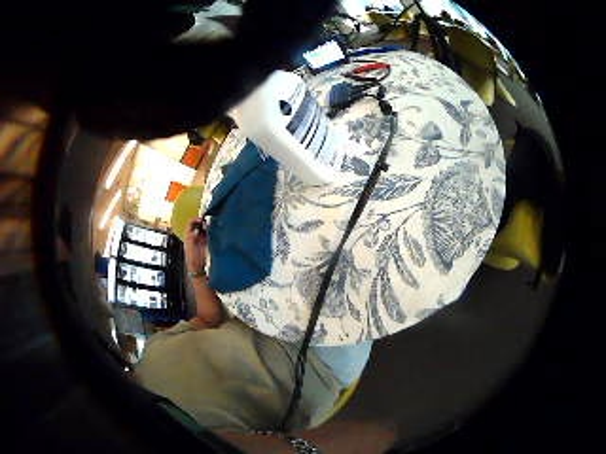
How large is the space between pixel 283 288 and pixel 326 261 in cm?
8.0

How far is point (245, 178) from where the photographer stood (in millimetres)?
264

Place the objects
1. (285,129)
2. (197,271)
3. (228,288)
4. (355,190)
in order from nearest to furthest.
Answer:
(285,129), (355,190), (228,288), (197,271)

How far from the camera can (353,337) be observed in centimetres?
12.7

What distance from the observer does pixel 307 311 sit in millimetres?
165

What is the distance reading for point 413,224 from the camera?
5.05 inches

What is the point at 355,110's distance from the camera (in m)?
0.207

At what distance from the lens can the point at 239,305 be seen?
0.765 ft

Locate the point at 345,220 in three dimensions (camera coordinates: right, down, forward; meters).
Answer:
(0.047, 0.002, 0.172)

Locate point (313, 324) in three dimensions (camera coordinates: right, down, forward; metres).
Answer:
(0.007, 0.130, 0.150)

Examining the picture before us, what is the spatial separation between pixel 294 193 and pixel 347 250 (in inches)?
4.85

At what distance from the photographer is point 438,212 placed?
0.378 ft

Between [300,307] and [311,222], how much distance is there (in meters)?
0.118

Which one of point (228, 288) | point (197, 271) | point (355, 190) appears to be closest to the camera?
point (355, 190)

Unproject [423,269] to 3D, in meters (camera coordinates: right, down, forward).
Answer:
(0.115, 0.051, 0.112)

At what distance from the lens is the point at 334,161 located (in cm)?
18.4

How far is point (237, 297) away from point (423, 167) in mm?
367

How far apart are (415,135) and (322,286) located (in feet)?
0.760

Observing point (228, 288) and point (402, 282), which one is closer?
point (402, 282)

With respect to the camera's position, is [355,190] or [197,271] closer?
[355,190]

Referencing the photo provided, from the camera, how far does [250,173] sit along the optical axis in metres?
0.261

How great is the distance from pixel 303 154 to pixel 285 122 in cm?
4.0
